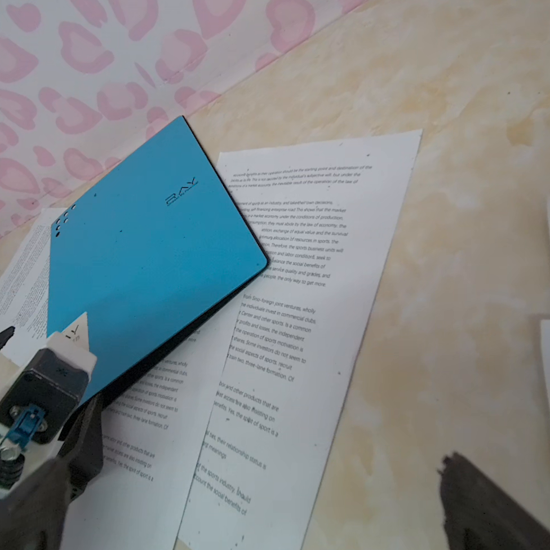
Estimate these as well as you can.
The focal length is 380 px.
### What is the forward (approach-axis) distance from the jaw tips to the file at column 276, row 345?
The file at column 276, row 345: 14.6 cm.

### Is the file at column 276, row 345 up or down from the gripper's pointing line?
For pointing at the file at column 276, row 345, the required vertical shift in the gripper frame is down.

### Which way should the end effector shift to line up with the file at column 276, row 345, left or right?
Right.

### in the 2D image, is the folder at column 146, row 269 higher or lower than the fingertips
In the 2D image, the folder at column 146, row 269 appears higher than the fingertips.

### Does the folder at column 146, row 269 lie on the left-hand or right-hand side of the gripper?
It's left for the folder at column 146, row 269.

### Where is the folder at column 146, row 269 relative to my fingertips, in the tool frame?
The gripper should go 9.6 cm to the left, 8.1 cm down and 26.1 cm forward.

